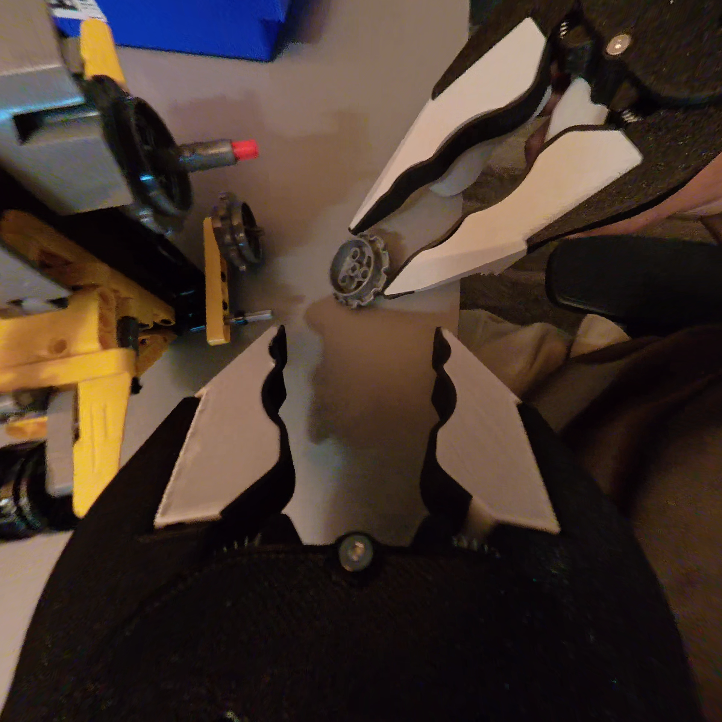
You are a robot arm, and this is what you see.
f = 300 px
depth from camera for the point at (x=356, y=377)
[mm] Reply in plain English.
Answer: The camera sees the point at (x=356, y=377) at a depth of 164 mm.
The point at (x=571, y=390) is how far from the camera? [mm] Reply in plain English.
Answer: The range from the camera to the point at (x=571, y=390) is 222 mm.
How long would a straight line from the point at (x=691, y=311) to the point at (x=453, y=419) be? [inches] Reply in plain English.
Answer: The straight-line distance between the point at (x=691, y=311) and the point at (x=453, y=419) is 12.4 in.
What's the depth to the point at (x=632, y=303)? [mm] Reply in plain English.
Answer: The point at (x=632, y=303) appears at a camera distance of 267 mm.
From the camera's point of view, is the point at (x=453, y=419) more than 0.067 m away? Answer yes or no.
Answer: yes
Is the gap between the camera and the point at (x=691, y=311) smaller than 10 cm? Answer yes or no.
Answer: no
